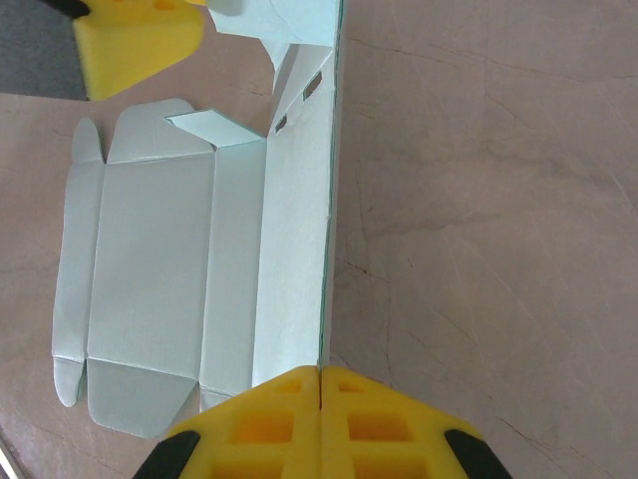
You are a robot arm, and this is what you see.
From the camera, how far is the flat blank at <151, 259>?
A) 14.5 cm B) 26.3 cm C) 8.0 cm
B
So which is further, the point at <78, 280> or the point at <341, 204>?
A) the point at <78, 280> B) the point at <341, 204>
A
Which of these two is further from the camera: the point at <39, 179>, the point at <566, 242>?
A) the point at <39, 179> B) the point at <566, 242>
A
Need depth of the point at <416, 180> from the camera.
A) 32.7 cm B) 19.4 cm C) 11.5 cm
B
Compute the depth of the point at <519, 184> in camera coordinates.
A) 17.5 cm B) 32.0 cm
A
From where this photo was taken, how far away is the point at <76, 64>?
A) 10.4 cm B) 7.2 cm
A
